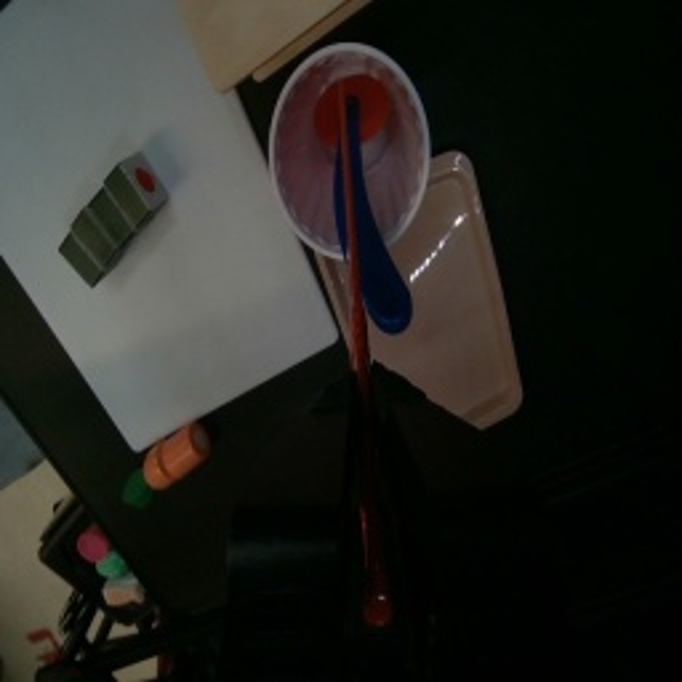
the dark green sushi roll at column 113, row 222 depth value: 358 millimetres.
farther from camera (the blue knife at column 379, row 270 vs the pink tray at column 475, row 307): The pink tray.
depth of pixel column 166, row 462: 462 millimetres.
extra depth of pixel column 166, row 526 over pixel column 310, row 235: 258 millimetres.
